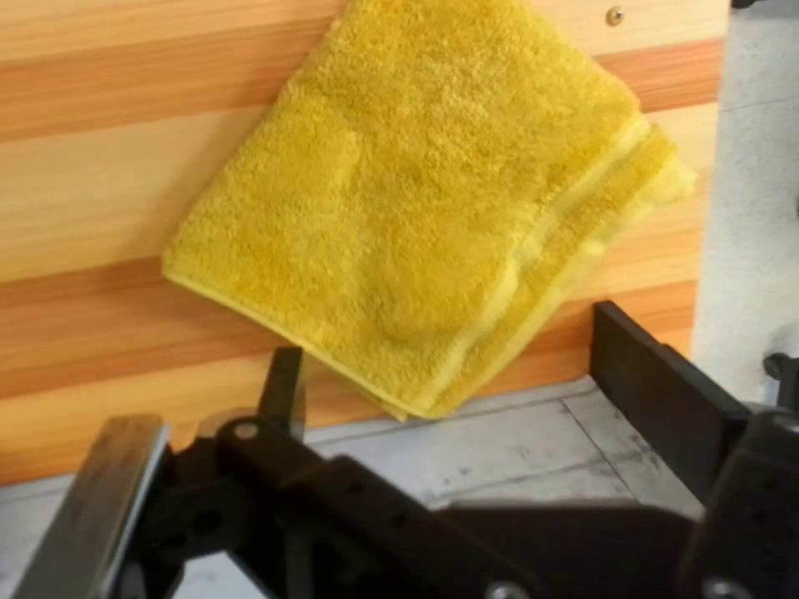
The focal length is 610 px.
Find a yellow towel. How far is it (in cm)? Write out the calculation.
Pixel: (430, 188)
Endpoints: (318, 356), (563, 40)
Size in pixels = √((563 - 318)² + (356 - 40)²) = 400 px
True size ≈ 17.4 cm
Distance = focal length × true size / size in pixels = 610 × 17.4 / 400 = 26.5 cm
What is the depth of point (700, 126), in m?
0.29
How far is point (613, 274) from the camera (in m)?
0.31
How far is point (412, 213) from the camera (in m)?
0.27
